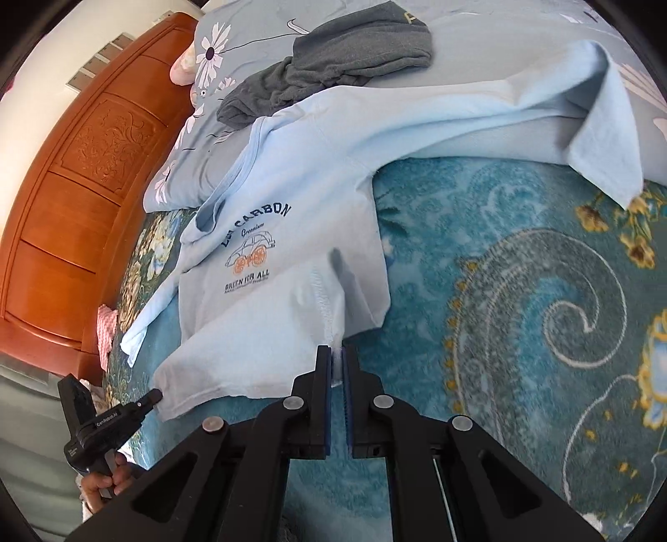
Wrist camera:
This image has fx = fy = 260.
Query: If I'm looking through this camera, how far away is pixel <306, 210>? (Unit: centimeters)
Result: Its depth is about 26 centimetres.
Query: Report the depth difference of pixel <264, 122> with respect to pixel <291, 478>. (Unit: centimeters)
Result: About 8 centimetres further away.
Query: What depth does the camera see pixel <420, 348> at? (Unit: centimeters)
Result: 17 centimetres, roughly.
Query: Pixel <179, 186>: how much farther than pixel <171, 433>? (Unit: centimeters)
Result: My estimate is 12 centimetres.
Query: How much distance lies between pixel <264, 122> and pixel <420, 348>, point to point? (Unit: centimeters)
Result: My estimate is 30 centimetres.
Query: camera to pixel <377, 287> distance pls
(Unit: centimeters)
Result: Depth: 20 centimetres.
